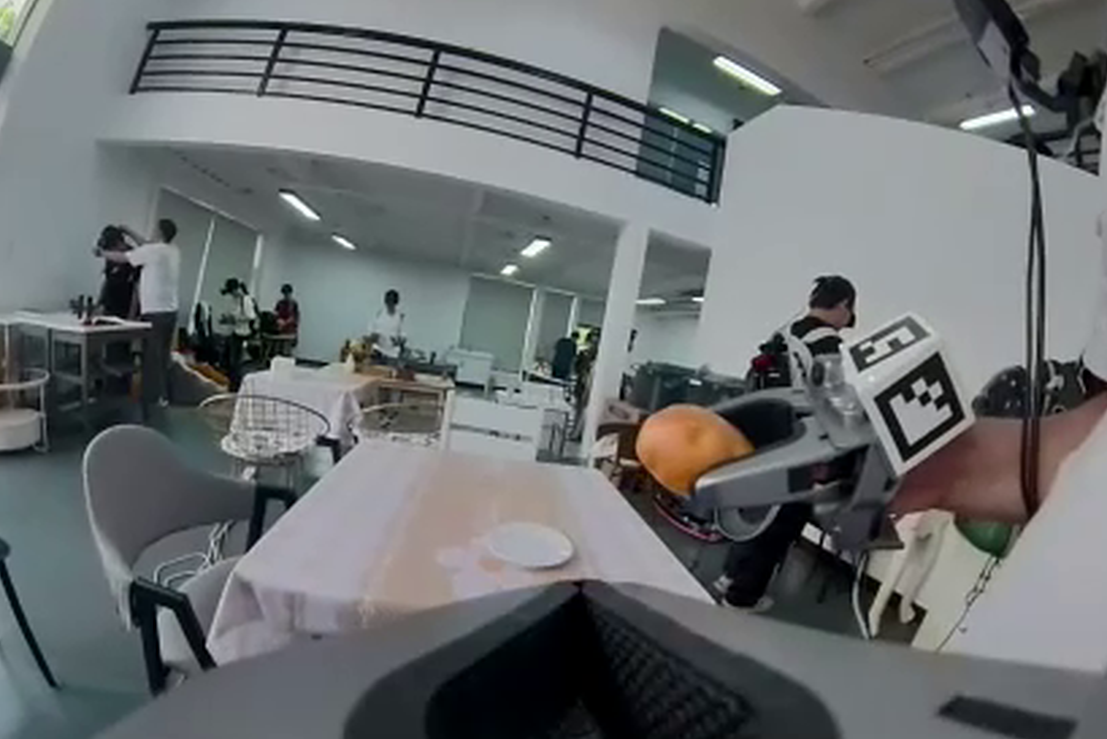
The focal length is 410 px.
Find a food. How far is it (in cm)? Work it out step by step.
Location: (680, 442)
Edges: (649, 468), (723, 419)
Apparent span = √((723 - 649)² + (468 - 419)²) = 89 px
True span ≈ 6.4 cm
Depth = focal length × true span / apparent span = 410 × 6.4 / 89 = 29.5 cm
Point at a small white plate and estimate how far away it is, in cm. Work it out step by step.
Location: (518, 542)
Edges: (488, 545), (572, 545)
Apparent span = 572 - 488 = 84 px
True span ≈ 14.8 cm
Depth = focal length × true span / apparent span = 410 × 14.8 / 84 = 72.2 cm
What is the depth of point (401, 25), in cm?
284.6
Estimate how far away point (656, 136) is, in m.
3.804
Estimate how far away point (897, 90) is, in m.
4.364
